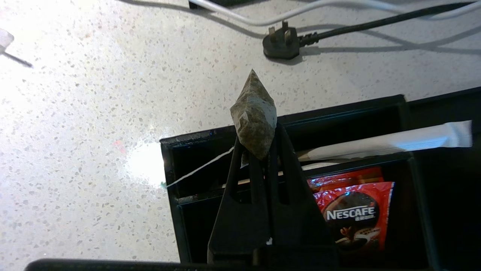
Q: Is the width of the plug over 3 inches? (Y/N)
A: N
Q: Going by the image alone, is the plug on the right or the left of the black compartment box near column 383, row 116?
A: left
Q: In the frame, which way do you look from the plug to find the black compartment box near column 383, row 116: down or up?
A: down
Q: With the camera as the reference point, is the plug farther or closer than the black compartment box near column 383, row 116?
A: farther
